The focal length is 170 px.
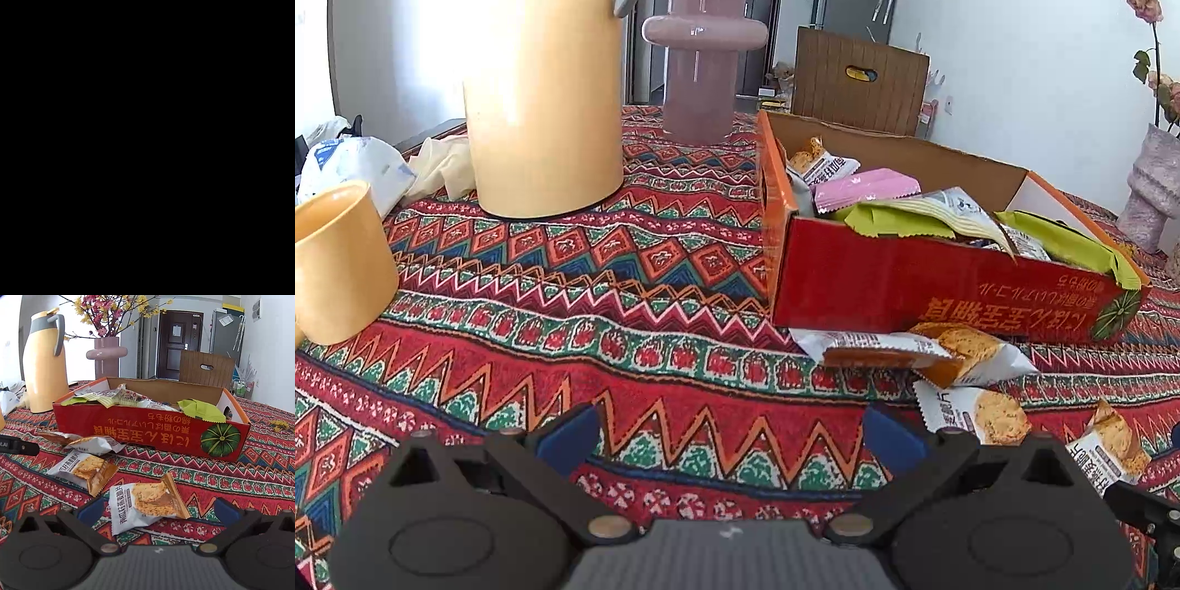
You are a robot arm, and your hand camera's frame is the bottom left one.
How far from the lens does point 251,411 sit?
0.471 meters

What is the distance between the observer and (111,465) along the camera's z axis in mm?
223

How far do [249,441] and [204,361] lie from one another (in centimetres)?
96.4

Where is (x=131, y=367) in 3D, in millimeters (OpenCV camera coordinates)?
(-325, -1502, 3127)

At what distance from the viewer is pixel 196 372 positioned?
1.088 metres

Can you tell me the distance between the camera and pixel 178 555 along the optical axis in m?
0.048

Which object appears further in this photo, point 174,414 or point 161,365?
point 161,365

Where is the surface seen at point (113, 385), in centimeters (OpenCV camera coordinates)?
(-9.7, -16.0, 45.0)

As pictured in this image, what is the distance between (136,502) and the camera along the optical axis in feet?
0.505

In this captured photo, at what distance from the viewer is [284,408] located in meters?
0.918

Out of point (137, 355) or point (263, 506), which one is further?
point (137, 355)

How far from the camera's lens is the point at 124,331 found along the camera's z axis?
2480 mm

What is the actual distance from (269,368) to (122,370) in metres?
2.342

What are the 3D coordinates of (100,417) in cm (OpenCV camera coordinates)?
(-7.2, -3.9, 24.9)

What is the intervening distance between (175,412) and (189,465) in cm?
7.7

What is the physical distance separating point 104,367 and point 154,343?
13.125 ft

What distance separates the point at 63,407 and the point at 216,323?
307.0 cm

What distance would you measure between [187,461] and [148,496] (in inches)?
4.01

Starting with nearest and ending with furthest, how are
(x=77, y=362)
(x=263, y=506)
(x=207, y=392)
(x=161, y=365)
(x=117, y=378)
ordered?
1. (x=263, y=506)
2. (x=207, y=392)
3. (x=117, y=378)
4. (x=77, y=362)
5. (x=161, y=365)

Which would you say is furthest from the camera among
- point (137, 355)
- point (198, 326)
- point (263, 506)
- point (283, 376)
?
point (198, 326)

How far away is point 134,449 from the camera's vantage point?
0.264 meters

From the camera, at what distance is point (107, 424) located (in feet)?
0.833
